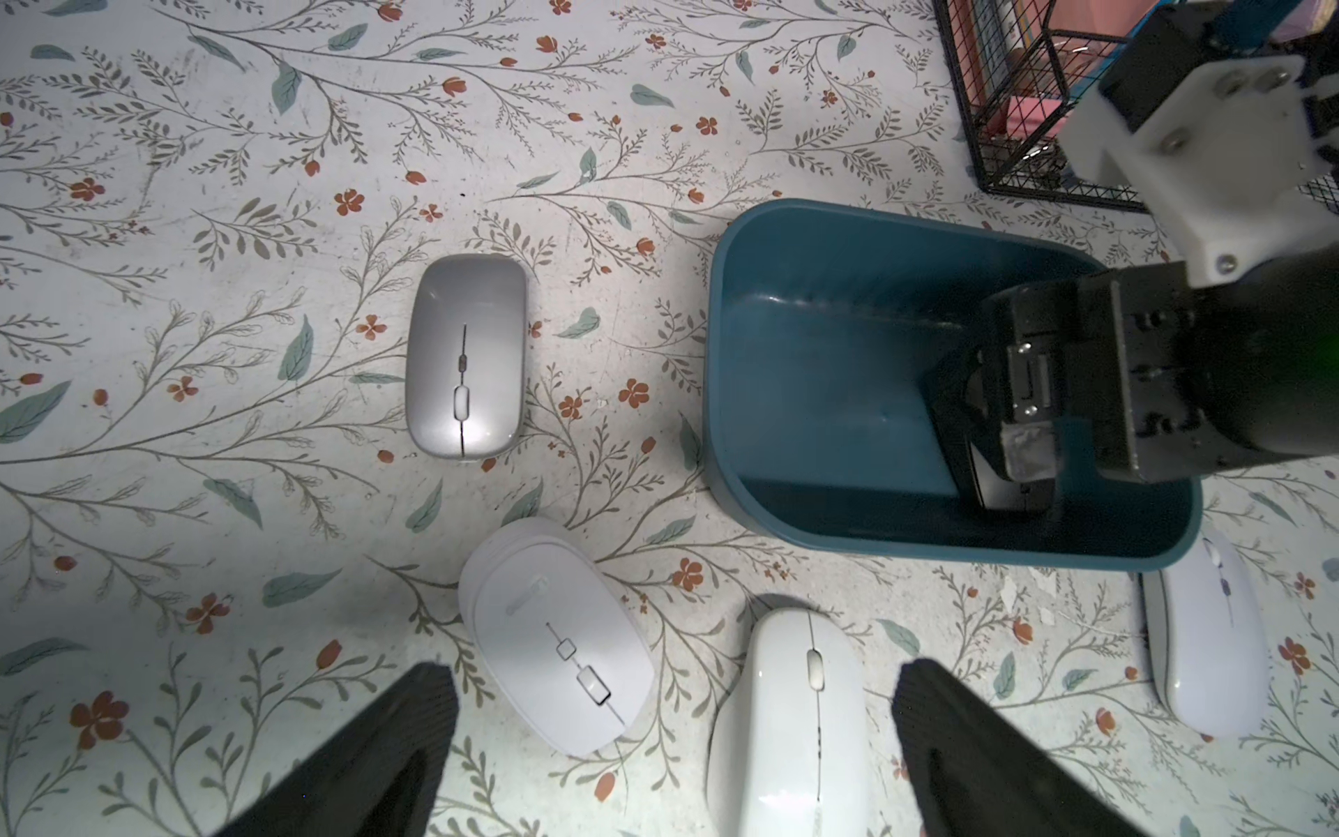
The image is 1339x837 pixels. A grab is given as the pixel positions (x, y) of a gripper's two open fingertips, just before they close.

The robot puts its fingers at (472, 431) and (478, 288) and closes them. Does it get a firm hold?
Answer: No

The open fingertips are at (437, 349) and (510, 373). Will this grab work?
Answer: No

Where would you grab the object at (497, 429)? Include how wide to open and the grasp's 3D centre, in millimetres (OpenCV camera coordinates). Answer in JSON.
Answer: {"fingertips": [[396, 355], [550, 357]], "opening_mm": 78, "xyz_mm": [-103, -30, 250]}

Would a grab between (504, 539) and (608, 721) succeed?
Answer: No

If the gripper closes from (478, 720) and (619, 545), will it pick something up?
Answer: Yes

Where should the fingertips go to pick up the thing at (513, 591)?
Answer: [[481, 696], [626, 568]]

